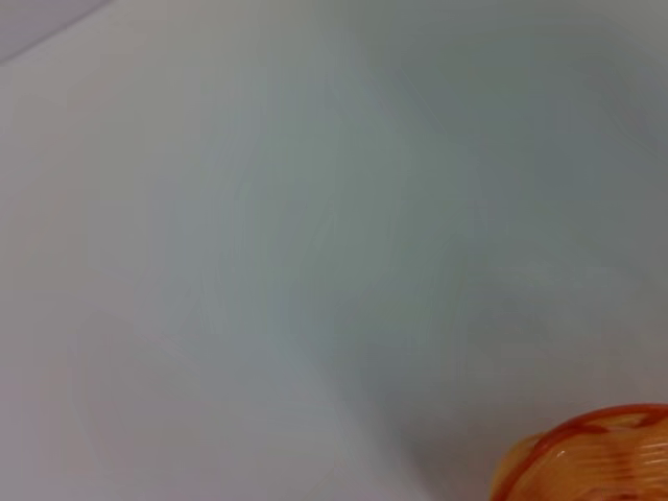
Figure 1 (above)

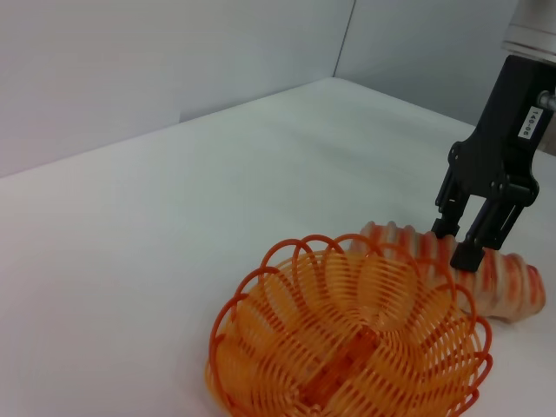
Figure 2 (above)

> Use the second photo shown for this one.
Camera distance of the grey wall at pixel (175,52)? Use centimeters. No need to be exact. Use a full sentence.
The grey wall at pixel (175,52) sits 52 centimeters from the camera.
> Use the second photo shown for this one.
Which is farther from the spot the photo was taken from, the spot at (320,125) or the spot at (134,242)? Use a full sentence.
Of the spot at (320,125) and the spot at (134,242), the one farther from the camera is the spot at (320,125).
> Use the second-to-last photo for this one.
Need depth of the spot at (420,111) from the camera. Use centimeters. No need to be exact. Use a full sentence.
From where the picture was taken, the spot at (420,111) is about 26 centimeters away.
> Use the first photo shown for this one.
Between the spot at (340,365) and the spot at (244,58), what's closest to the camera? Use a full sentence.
Comparing the spot at (340,365) with the spot at (244,58), the nearer to the camera is the spot at (340,365).
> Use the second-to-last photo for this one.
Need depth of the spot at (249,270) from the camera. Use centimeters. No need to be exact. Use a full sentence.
From where the picture was taken, the spot at (249,270) is about 24 centimeters away.
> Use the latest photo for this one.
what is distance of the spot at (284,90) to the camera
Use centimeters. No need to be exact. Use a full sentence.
The z-distance from the camera to the spot at (284,90) is 75 centimeters.
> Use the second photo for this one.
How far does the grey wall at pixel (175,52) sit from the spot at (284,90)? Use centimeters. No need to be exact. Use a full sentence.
The straight-line distance between the spot at (284,90) and the grey wall at pixel (175,52) is 26 centimeters.
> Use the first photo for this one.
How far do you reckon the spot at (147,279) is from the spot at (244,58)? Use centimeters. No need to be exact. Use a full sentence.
From the spot at (147,279) to the spot at (244,58) it is 10 centimeters.
